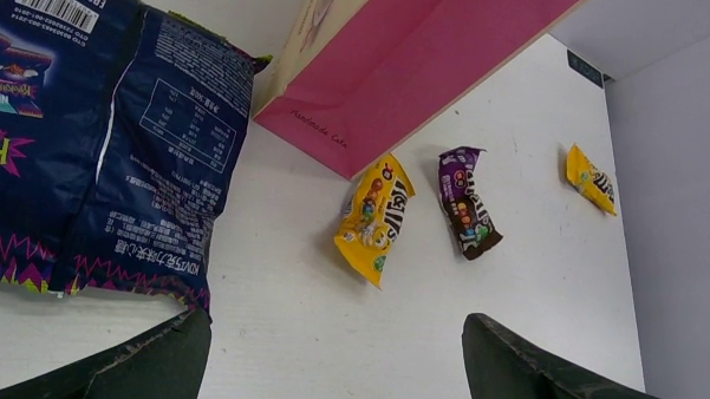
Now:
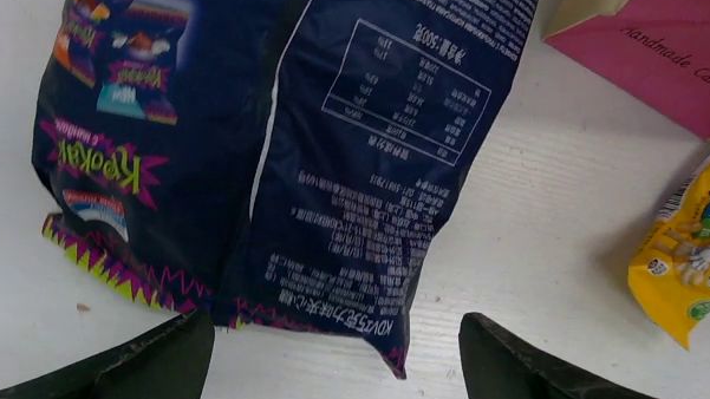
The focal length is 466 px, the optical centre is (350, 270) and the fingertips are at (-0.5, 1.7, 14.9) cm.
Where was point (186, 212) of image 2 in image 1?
[45, 178]
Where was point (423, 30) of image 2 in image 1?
[194, 90]
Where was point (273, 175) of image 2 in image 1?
[112, 155]
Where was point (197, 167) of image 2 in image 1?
[57, 146]
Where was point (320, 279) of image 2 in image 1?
[147, 228]
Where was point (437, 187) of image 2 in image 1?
[213, 186]
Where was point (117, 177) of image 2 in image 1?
out of view
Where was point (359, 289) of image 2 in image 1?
[174, 236]
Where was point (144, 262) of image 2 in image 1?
out of view
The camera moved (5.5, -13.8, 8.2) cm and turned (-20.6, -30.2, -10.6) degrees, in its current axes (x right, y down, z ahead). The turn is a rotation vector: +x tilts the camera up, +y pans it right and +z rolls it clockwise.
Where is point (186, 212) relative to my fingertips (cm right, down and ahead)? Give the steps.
Match in image 1: (45, 178)
Lens distortion: small
Corrected for the turn = (45, 178) rotated by (20.6, 30.2, 10.6) degrees = (341, -20)
Parallax in y = -20 - 212 = -232 px
Pixels from centre = -20 - 270 = -290 px
Depth = (focal length · move down - pixels from centre · move ahead) / parallax = (466 · (-13.8) - (-290) · 8.2) / (-232) = (-6430.8 - (-2378)) / (-232) = -4052.8 / (-232) = 17.5 cm
Right of the camera = (x - centre x) · depth / focal length = (186 - 350) · 17.5 / 466 = -6.2 cm
Down from the camera = (y - centre y) · depth / focal length = (212 - 270) · 17.5 / 466 = -2.2 cm
Offset = (right, down, depth) - fingertips = (-6.2, -2.2, 17.5) - (-0.5, 1.7, 14.9) = (-5.7, -3.9, 2.6) cm
If I closed now, would that point be between the fingertips? no
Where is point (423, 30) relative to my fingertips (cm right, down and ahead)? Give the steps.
Match in image 1: (194, 90)
Lens distortion: small
Corrected for the turn = (194, 90) rotated by (20.6, 30.2, 10.6) degrees = (504, -150)
Parallax in y = -150 - 30 = -180 px
Pixels from centre = -150 - 270 = -420 px
Depth = (focal length · move down - pixels from centre · move ahead) / parallax = (466 · (-13.8) - (-420) · 8.2) / (-180) = (-6430.8 - (-3444)) / (-180) = -2986.8 / (-180) = 16.6 cm
Right of the camera ≈ 2.6 cm
Down from the camera ≈ -8.7 cm
Offset = (right, down, depth) - fingertips = (2.6, -8.7, 16.6) - (-0.5, 1.7, 14.9) = (3.1, -10.4, 1.7) cm
If I closed now, would that point be between the fingertips? no
